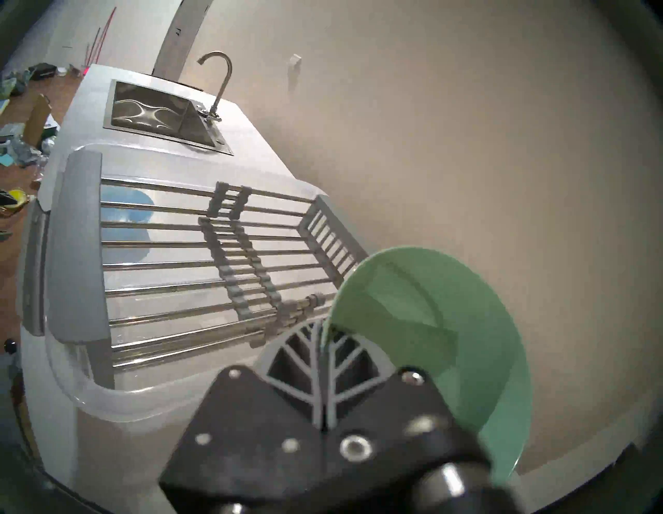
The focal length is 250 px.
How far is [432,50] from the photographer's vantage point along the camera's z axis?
0.865 metres

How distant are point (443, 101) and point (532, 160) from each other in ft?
1.264

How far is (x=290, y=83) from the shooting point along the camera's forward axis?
1.370m

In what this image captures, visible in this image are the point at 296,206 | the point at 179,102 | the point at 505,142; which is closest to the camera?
the point at 296,206

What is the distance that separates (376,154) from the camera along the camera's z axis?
1.073 m

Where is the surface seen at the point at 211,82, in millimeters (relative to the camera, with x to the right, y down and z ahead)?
(-1031, -1529, 2018)

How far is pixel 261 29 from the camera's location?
152.9 centimetres

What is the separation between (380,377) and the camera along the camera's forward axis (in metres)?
0.076

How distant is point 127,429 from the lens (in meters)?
0.246

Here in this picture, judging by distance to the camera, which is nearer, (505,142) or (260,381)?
(260,381)

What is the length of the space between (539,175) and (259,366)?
38.67 inches

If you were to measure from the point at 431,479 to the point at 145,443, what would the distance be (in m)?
0.368

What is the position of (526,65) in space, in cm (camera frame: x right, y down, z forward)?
(67.2, -64.0, 66.6)

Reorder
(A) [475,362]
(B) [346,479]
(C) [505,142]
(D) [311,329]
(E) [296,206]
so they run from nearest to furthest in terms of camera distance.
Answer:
(B) [346,479] → (D) [311,329] → (A) [475,362] → (E) [296,206] → (C) [505,142]

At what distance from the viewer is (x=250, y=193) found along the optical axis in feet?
1.216

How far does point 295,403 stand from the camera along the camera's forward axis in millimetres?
69

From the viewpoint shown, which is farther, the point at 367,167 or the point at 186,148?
the point at 367,167

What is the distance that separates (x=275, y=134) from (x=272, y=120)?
0.331 feet

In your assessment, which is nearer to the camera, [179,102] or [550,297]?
[550,297]

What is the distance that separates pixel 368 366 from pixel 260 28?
7.356 ft

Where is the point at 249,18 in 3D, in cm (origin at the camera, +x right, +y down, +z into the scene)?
(-59.7, -181.1, 161.9)

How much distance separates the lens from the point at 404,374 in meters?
0.073

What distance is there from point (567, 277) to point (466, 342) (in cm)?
83.1
